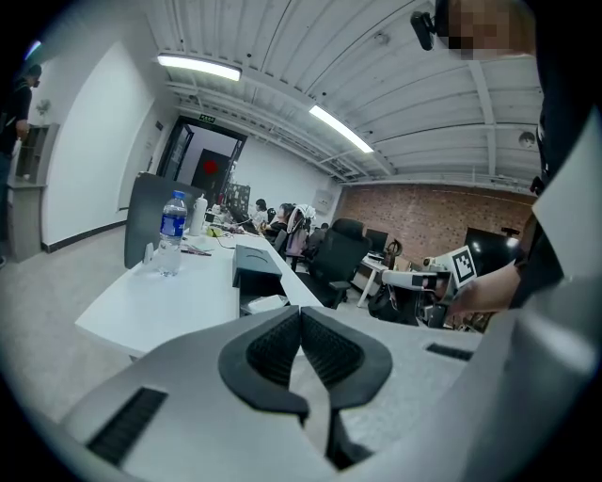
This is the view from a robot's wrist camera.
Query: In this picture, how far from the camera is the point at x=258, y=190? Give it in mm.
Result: approx. 3437 millimeters
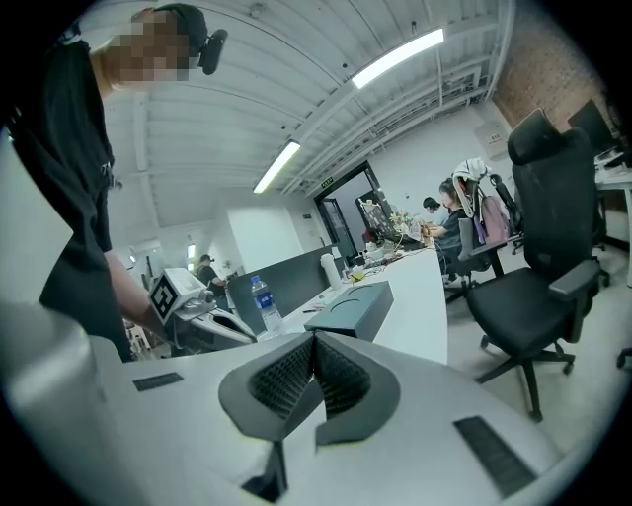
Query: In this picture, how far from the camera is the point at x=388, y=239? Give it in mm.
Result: approx. 1216 millimeters
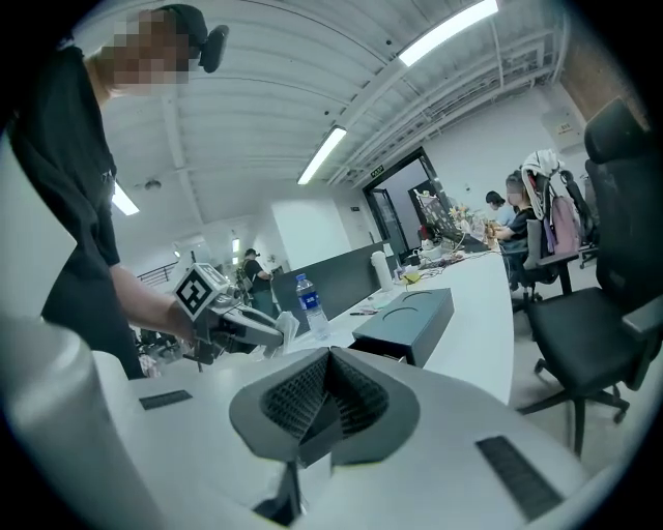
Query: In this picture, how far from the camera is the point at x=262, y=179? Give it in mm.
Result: approx. 2411 millimeters
